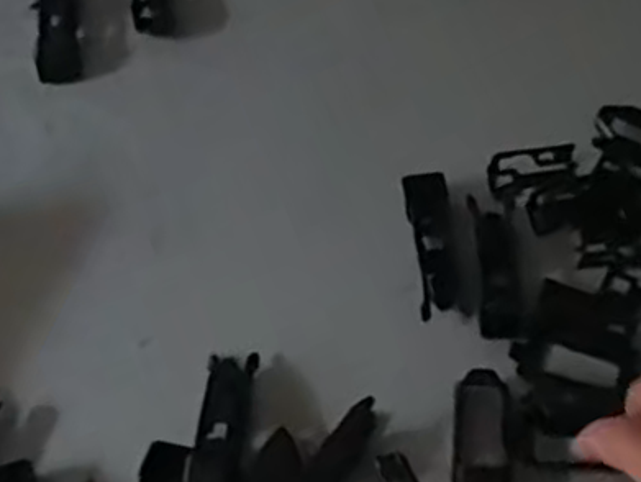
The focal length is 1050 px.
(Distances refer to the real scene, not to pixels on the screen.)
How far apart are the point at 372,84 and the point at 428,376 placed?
14.6 centimetres

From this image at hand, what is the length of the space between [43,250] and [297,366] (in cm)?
12.8

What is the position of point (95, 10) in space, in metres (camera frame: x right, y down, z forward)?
(-0.112, -0.115, 0.528)

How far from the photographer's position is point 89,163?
19.35 inches

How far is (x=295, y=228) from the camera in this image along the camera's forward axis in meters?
0.46

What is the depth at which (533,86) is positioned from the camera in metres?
0.48

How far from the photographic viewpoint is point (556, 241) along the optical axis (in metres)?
0.44

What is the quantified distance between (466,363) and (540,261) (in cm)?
5.8

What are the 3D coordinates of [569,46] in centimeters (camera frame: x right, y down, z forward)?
(11.7, -9.2, 48.5)

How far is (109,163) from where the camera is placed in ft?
1.61

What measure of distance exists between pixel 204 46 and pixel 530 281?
200mm

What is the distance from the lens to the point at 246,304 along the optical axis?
0.45 metres

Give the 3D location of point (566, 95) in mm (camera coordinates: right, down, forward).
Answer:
(113, -66, 473)

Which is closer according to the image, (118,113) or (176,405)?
(176,405)

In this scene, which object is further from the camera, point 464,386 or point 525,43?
point 525,43

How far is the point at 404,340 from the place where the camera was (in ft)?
1.40

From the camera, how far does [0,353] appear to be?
17.57 inches

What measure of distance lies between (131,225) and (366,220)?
0.10 m

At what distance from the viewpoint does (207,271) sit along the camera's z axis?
460 millimetres

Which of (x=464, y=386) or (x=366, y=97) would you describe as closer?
(x=464, y=386)

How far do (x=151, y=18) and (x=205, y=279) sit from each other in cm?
14.8
